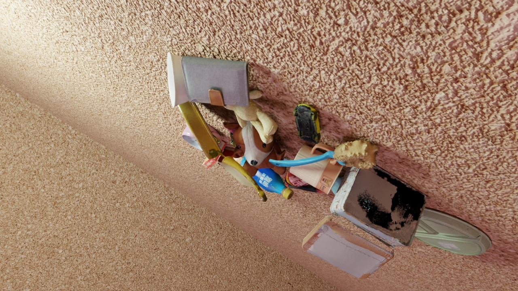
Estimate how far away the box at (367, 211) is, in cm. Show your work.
Opposite edges: (398, 178), (340, 269)
Physical span ≈ 24.4 cm
Span in the image = √((398 - 340)² + (269 - 178)²) = 108 px
Focal length ≈ 370 px
Distance = focal length × physical span / span in the image = 370 × 24.4 / 108 = 83.6 cm
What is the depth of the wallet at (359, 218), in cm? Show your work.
Opposite edges: (343, 216), (380, 222)
Physical span ≈ 11.8 cm
Span in the image = √((380 - 343)² + (222 - 216)²) = 37 px
Distance = focal length × physical span / span in the image = 370 × 11.8 / 37 = 118.0 cm
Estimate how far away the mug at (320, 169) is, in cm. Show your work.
Opposite edges: (297, 152), (338, 175)
Physical span ≈ 11.1 cm
Span in the image = √((338 - 297)² + (175 - 152)²) = 47 px
Distance = focal length × physical span / span in the image = 370 × 11.1 / 47 = 87.4 cm
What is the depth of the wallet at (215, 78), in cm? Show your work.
Opposite edges: (184, 78), (247, 83)
Physical span ≈ 12.6 cm
Span in the image = √((247 - 184)² + (83 - 78)²) = 63 px
Distance = focal length × physical span / span in the image = 370 × 12.6 / 63 = 74.0 cm
